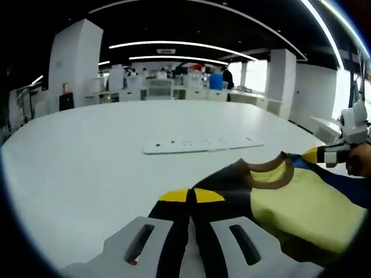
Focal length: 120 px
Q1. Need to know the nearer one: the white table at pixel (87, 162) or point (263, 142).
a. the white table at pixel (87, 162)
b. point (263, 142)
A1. a

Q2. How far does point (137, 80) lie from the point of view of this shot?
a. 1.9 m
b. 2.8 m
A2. a

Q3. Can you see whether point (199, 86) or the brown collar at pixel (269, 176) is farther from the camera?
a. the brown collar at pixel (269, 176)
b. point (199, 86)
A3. b

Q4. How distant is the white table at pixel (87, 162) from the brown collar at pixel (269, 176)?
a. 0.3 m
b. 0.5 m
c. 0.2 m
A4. a

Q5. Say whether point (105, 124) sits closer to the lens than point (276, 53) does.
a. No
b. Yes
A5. b

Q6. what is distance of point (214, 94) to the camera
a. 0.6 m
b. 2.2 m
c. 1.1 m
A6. b

